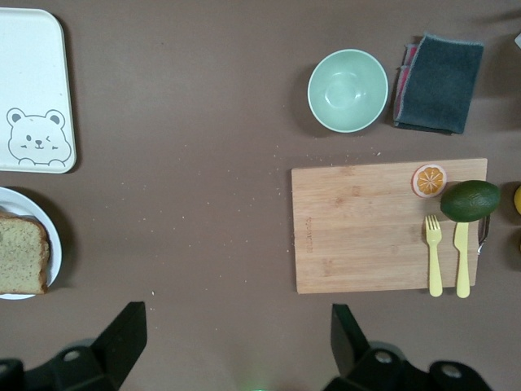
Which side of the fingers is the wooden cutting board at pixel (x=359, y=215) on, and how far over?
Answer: Around 18 centimetres to the right.
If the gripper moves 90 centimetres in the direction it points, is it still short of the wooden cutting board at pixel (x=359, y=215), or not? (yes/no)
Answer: no
